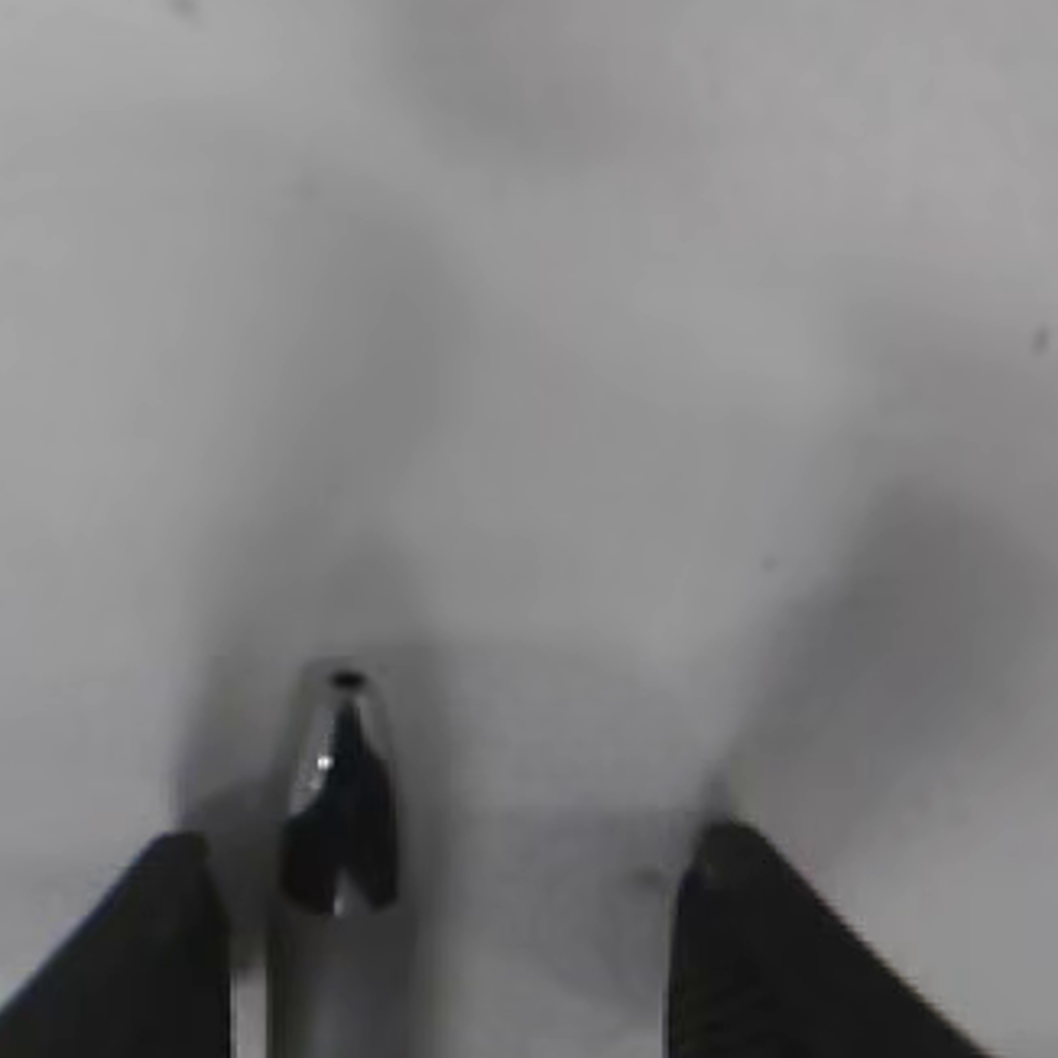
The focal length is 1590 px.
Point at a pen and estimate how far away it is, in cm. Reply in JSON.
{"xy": [339, 913], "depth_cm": 11.3}
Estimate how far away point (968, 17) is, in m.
0.094
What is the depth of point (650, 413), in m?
0.105
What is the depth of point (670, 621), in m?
0.111
